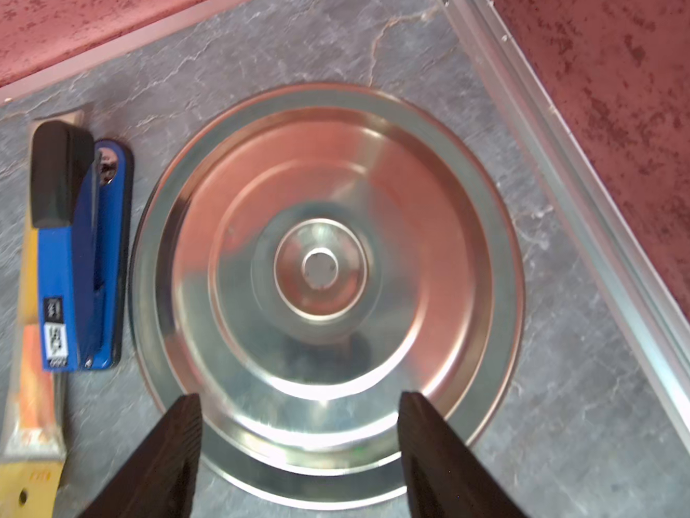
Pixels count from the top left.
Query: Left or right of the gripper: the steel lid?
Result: right
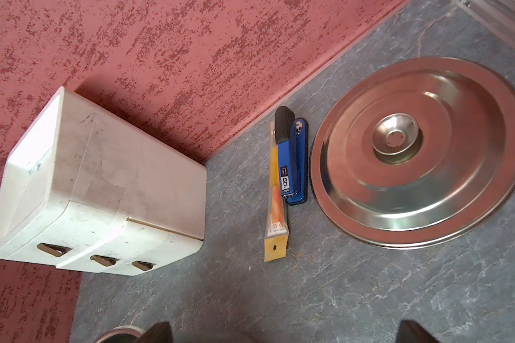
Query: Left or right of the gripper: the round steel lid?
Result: right
